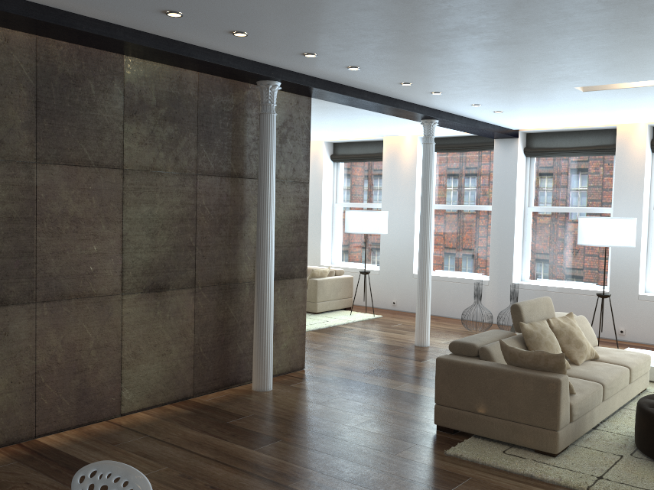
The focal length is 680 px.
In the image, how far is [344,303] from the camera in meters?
11.6

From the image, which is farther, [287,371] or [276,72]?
[287,371]

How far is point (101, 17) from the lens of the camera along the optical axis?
467 centimetres

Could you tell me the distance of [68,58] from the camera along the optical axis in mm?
5014

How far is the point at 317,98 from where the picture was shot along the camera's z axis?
7.14 metres

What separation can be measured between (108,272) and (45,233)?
608mm

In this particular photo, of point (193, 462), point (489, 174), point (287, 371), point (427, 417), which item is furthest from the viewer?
point (489, 174)

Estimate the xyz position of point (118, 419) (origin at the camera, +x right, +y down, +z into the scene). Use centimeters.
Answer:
(-167, 140, 547)

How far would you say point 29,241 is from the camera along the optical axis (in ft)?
15.9

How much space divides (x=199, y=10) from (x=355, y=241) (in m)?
8.53

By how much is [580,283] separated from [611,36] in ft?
19.7

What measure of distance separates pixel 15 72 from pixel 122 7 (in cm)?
95

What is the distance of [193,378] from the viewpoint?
610 centimetres

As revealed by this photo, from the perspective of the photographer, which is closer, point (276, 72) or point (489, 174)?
point (276, 72)

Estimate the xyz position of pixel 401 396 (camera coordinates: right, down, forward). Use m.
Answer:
(0.70, 1.42, 6.34)

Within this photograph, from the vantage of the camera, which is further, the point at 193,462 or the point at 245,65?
the point at 245,65

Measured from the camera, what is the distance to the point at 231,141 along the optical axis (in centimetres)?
631

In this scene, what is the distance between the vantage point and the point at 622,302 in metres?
9.41

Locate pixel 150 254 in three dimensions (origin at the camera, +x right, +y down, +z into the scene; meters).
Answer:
(-1.47, 0.08, 5.67)

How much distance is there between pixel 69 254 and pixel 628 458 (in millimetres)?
4325

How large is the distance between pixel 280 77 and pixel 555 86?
2.72 metres

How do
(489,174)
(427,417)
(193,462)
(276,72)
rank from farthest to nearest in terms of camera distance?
(489,174) > (276,72) > (427,417) > (193,462)

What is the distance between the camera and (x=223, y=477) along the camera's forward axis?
434 centimetres
